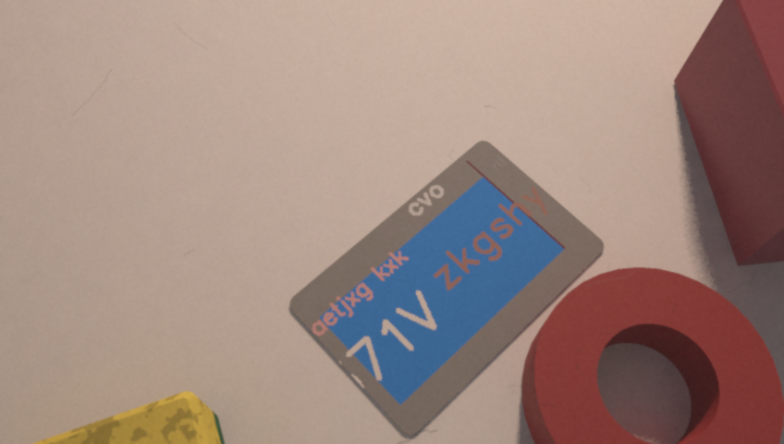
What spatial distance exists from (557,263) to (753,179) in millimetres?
61

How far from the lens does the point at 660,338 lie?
0.668 feet

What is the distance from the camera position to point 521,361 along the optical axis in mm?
210

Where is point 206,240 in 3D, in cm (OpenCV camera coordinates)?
(-5.8, 0.6, 22.5)

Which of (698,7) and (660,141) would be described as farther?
(698,7)

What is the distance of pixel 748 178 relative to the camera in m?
0.213

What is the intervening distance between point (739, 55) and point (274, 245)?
0.150 metres

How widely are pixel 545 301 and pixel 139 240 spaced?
0.415 feet

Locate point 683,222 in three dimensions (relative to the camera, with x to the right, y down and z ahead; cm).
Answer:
(9.3, 0.0, 23.0)

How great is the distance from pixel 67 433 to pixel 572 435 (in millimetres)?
124

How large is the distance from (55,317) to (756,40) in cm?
21.8

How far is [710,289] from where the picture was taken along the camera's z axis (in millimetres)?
200

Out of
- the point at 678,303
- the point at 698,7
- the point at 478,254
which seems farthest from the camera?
the point at 698,7

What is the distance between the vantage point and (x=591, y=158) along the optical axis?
24.0 cm

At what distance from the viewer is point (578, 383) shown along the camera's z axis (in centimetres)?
18.8

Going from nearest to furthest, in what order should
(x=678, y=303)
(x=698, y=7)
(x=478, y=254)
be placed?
1. (x=678, y=303)
2. (x=478, y=254)
3. (x=698, y=7)

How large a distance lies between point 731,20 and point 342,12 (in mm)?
131

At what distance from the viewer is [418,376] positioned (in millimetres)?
207

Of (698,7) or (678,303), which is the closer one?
(678,303)

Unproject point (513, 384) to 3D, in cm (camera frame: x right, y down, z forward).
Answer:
(3.5, 4.7, 20.7)

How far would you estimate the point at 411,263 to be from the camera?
0.728 feet

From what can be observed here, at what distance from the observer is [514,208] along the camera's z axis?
23.1 centimetres
